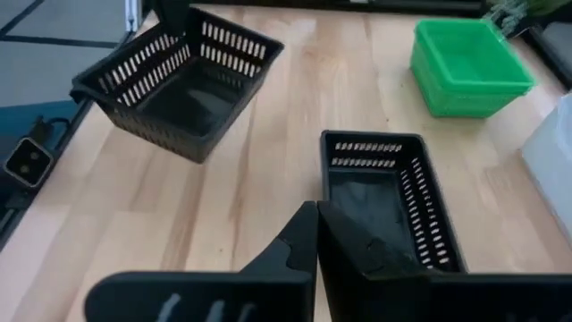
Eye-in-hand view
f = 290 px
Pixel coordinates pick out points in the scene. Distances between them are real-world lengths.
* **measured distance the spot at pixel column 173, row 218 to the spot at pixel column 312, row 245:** 269 mm
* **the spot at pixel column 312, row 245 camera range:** 70 mm
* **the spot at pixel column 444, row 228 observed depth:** 250 mm
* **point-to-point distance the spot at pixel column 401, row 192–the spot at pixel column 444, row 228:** 77 mm
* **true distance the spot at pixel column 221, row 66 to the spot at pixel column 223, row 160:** 133 mm
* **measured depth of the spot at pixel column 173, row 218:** 304 mm
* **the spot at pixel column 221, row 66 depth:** 390 mm
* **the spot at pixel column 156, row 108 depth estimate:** 357 mm
